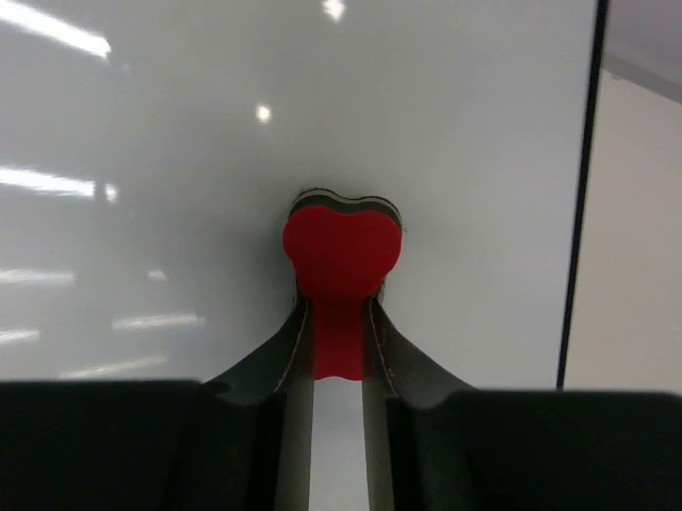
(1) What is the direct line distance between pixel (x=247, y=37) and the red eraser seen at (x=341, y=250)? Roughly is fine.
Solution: 7 cm
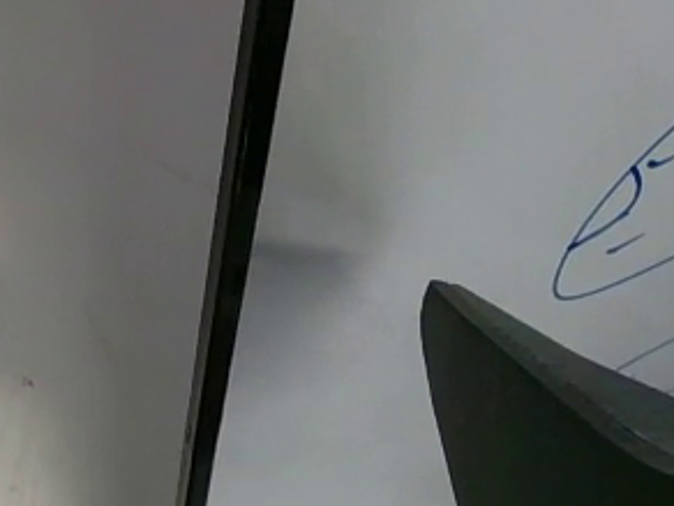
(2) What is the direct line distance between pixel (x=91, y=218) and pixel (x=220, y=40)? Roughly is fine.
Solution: 7 cm
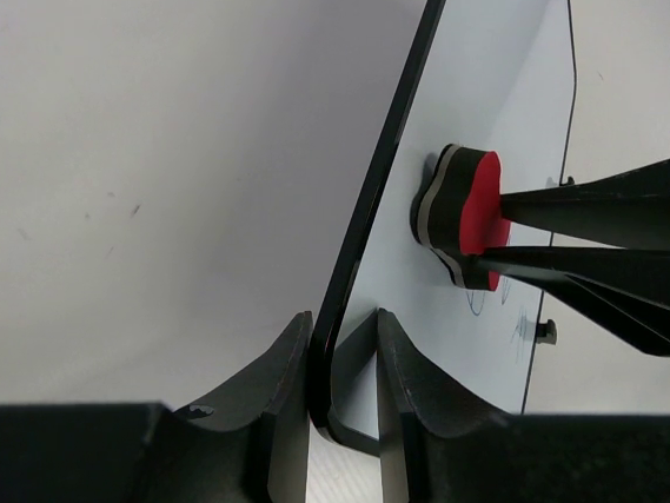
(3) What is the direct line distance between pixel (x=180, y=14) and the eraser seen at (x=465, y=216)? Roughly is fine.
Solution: 30 cm
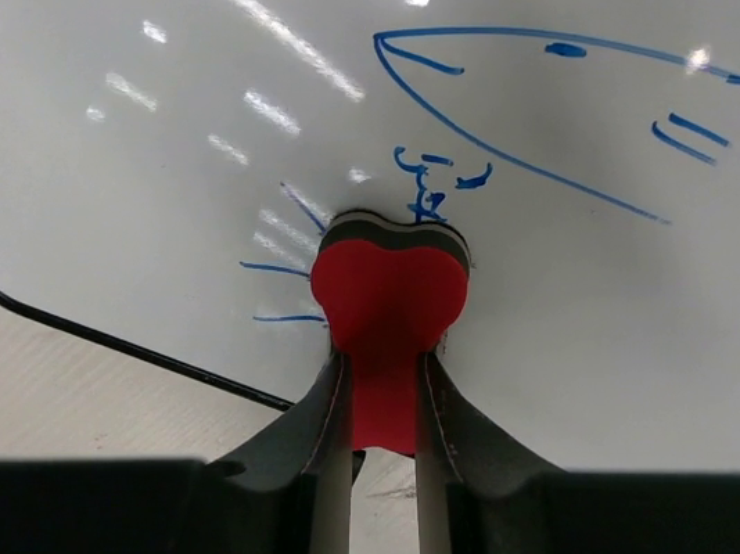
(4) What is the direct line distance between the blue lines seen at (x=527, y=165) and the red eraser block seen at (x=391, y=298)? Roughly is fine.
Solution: 5 cm
